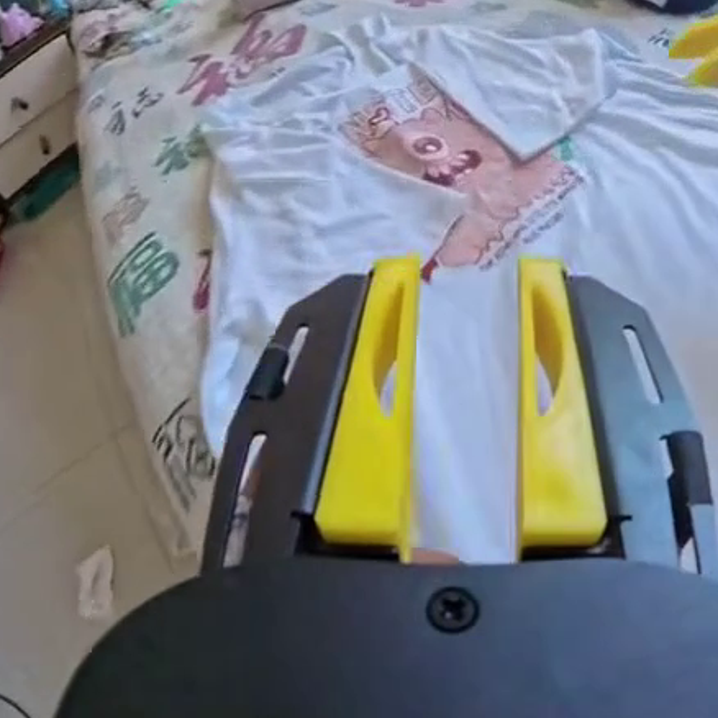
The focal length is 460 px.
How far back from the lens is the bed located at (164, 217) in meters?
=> 0.474
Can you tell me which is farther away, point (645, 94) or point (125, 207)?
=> point (125, 207)
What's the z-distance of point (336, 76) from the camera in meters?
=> 0.497
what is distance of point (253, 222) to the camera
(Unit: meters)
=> 0.423
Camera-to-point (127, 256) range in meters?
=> 0.470
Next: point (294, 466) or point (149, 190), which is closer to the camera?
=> point (294, 466)
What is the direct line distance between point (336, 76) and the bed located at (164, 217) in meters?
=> 0.267
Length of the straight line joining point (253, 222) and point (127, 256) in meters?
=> 0.162
